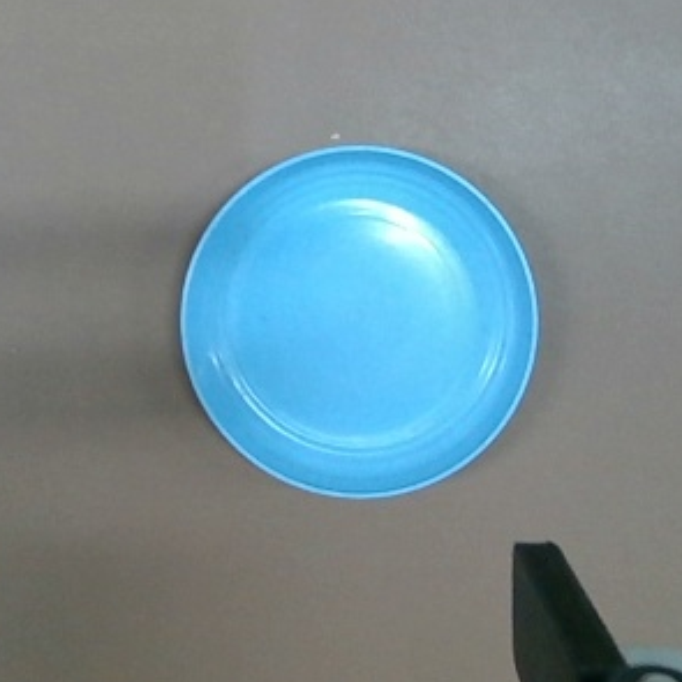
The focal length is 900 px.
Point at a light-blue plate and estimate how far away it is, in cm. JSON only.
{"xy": [361, 310], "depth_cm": 50.9}
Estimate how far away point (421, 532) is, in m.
0.52
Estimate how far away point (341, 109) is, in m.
0.51
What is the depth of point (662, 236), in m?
0.50
